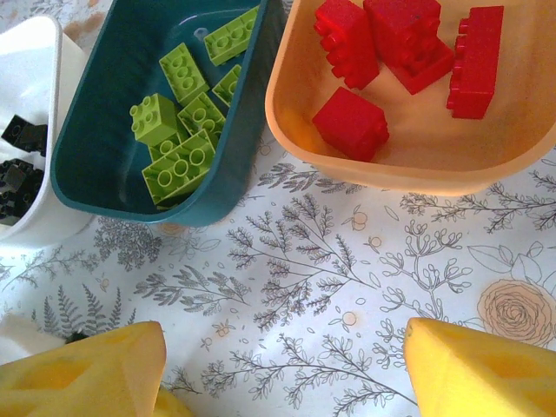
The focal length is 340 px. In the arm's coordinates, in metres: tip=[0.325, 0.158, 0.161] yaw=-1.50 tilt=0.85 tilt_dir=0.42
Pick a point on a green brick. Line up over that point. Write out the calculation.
Green brick: pixel (153, 116)
Spot straight below the gripper: (361, 331)
Offset right in the picture ≈ -0.144 m
Offset up in the picture ≈ 0.166 m
Picture right, in the arm's axes = (cos(yaw), sin(yaw)) = (cos(-1.50), sin(-1.50)) = (0.071, -0.997)
Picture up, in the arm's axes = (-sin(yaw), cos(yaw)) = (0.997, 0.071)
Move = offset right × picture right + offset up × picture up = -0.144 × (0.071, -0.997) + 0.166 × (0.997, 0.071) = (0.155, 0.155) m
Target = tip + move = (0.325, 0.158) + (0.155, 0.155) = (0.480, 0.313) m
Distance to move = √(0.155² + 0.155²) = 0.219 m
Already lined up (within 0.02 m)? 0.219 ≥ 0.02, so no
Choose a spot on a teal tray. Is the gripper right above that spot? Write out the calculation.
Teal tray: pixel (99, 161)
Spot straight below the gripper: (361, 331)
Offset right in the picture ≈ -0.218 m
Offset up in the picture ≈ 0.149 m
Picture right, in the arm's axes = (cos(yaw), sin(yaw)) = (cos(-1.50), sin(-1.50)) = (0.071, -0.997)
Picture up, in the arm's axes = (-sin(yaw), cos(yaw)) = (0.997, 0.071)
Move = offset right × picture right + offset up × picture up = -0.218 × (0.071, -0.997) + 0.149 × (0.997, 0.071) = (0.133, 0.228) m
Target = tip + move = (0.325, 0.158) + (0.133, 0.228) = (0.458, 0.386) m
Distance to move = √(0.133² + 0.228²) = 0.264 m
Lined up (within 0.02 m)? 0.264 ≥ 0.02, so no
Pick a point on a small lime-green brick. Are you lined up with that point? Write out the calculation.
Small lime-green brick: pixel (201, 115)
Spot straight below the gripper: (361, 331)
Offset right in the picture ≈ -0.117 m
Offset up in the picture ≈ 0.179 m
Picture right, in the arm's axes = (cos(yaw), sin(yaw)) = (cos(-1.50), sin(-1.50)) = (0.071, -0.997)
Picture up, in the arm's axes = (-sin(yaw), cos(yaw)) = (0.997, 0.071)
Move = offset right × picture right + offset up × picture up = -0.117 × (0.071, -0.997) + 0.179 × (0.997, 0.071) = (0.170, 0.129) m
Target = tip + move = (0.325, 0.158) + (0.170, 0.129) = (0.495, 0.287) m
Distance to move = √(0.170² + 0.129²) = 0.213 m
Lined up (within 0.02 m)? 0.213 ≥ 0.02, so no
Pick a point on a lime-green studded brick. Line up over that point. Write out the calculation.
Lime-green studded brick: pixel (182, 73)
Spot straight below the gripper: (361, 331)
Offset right in the picture ≈ -0.147 m
Offset up in the picture ≈ 0.238 m
Picture right, in the arm's axes = (cos(yaw), sin(yaw)) = (cos(-1.50), sin(-1.50)) = (0.071, -0.997)
Picture up, in the arm's axes = (-sin(yaw), cos(yaw)) = (0.997, 0.071)
Move = offset right × picture right + offset up × picture up = -0.147 × (0.071, -0.997) + 0.238 × (0.997, 0.071) = (0.227, 0.163) m
Target = tip + move = (0.325, 0.158) + (0.227, 0.163) = (0.552, 0.321) m
Distance to move = √(0.227² + 0.163²) = 0.279 m
Already lined up (within 0.02 m)? 0.279 ≥ 0.02, so no
